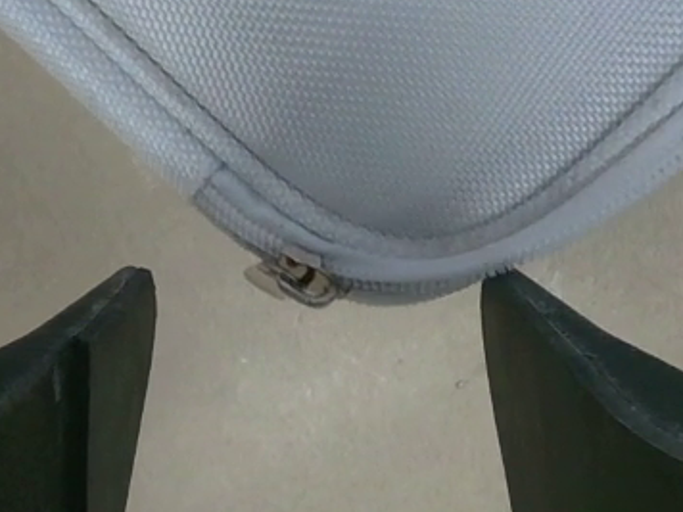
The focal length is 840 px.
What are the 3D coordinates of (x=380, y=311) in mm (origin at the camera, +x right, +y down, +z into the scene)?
(11, 16, 245)

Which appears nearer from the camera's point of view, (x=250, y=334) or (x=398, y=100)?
(x=398, y=100)

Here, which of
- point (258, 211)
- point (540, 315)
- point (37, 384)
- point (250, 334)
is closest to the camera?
point (37, 384)

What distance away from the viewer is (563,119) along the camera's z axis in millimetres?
136

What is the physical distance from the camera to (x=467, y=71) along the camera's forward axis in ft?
0.437

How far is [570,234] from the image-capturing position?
0.140 metres

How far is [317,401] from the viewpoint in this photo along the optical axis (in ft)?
0.837

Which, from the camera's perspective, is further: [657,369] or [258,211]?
[258,211]

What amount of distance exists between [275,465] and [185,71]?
15.7cm

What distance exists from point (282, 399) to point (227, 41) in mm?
144

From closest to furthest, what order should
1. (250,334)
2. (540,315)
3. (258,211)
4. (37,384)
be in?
(37,384) < (540,315) < (258,211) < (250,334)

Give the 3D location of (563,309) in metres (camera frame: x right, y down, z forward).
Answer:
(0.031, 0.007, 0.119)

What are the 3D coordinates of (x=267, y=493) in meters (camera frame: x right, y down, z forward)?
(-0.023, 0.074, 0.265)

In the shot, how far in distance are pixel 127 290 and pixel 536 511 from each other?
0.068 m

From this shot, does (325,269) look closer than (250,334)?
Yes

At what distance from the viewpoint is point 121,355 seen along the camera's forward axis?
123 millimetres

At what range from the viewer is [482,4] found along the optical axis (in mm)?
129

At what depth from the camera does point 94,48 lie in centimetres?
13.9

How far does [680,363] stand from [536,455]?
0.153 metres

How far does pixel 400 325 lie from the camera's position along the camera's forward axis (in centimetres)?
24.6

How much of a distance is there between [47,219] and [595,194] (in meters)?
0.164

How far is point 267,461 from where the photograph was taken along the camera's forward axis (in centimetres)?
26.2

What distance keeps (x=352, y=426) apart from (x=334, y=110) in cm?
14.2
